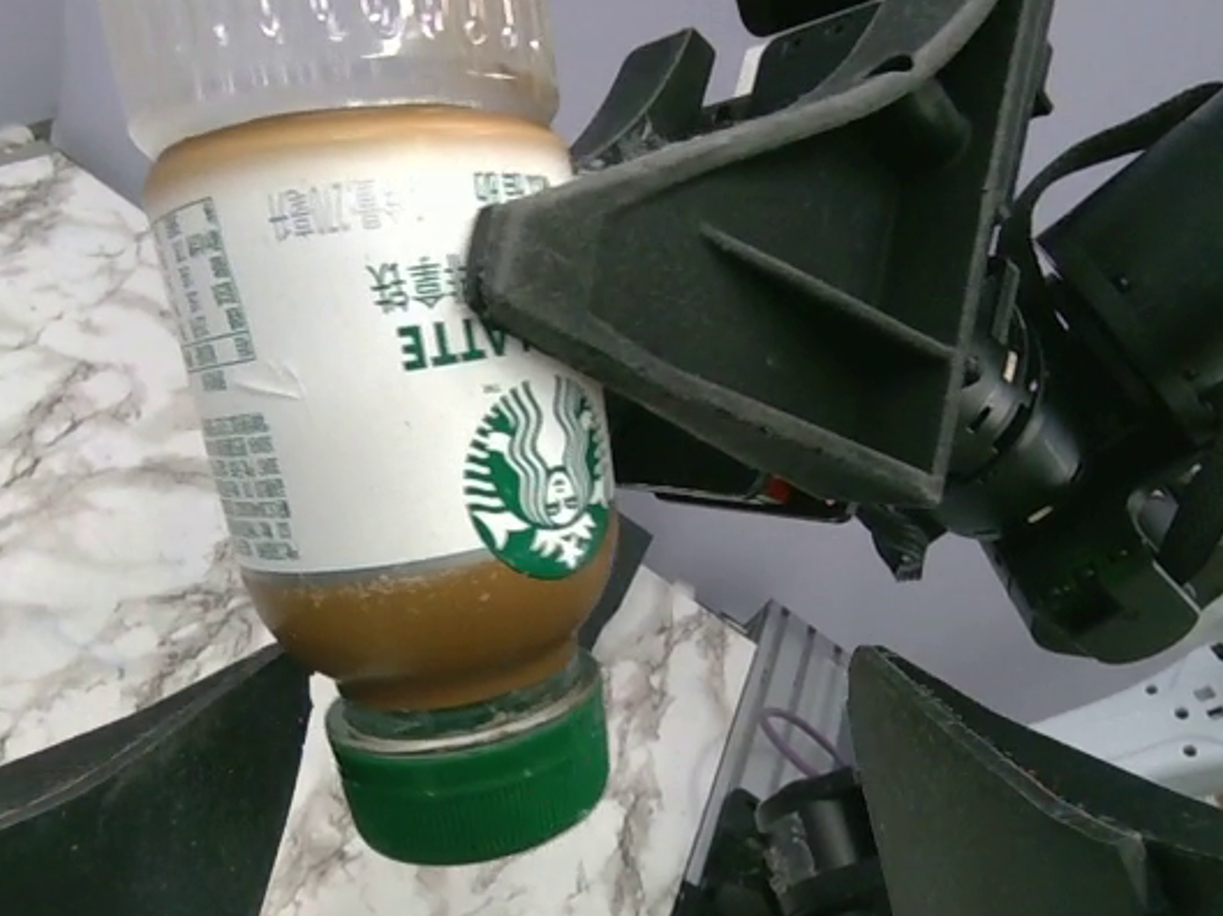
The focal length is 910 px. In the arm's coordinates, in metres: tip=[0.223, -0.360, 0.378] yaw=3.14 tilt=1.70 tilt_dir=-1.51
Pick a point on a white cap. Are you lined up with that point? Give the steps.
White cap: pixel (206, 56)
Spot straight below the gripper: (576, 667)
Error right in the picture ≈ -0.076 m
Error up in the picture ≈ 0.009 m
Picture right, in the arm's axes = (cos(yaw), sin(yaw)) = (cos(3.14), sin(3.14)) = (-1.000, 0.002)
Picture up, in the arm's axes = (-sin(yaw), cos(yaw)) = (-0.002, -1.000)
Move = error right × picture right + error up × picture up = -0.076 × (-1.000, 0.002) + 0.009 × (-0.002, -1.000) = (0.076, -0.009) m
New position = tip + move = (0.223, -0.360) + (0.076, -0.009) = (0.299, -0.369) m
Distance to move = √(0.076² + (-0.009)²) = 0.077 m
Lined up (within 0.02 m)? 0.077 ≥ 0.02, so no
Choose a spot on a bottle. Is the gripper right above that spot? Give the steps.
Bottle: pixel (412, 466)
Spot straight below the gripper: (576, 667)
Error right in the picture ≈ -0.040 m
Error up in the picture ≈ -0.014 m (measured in the arm's xy plane; from this camera angle, the point appears above the landing spot)
Picture right, in the arm's axes = (cos(yaw), sin(yaw)) = (cos(3.14), sin(3.14)) = (-1.000, 0.002)
Picture up, in the arm's axes = (-sin(yaw), cos(yaw)) = (-0.002, -1.000)
Move = error right × picture right + error up × picture up = -0.040 × (-1.000, 0.002) + (-0.014) × (-0.002, -1.000) = (0.040, 0.014) m
New position = tip + move = (0.223, -0.360) + (0.040, 0.014) = (0.263, -0.346) m
Distance to move = √(0.040² + 0.014²) = 0.042 m
Lined up (within 0.02 m)? 0.042 ≥ 0.02, so no
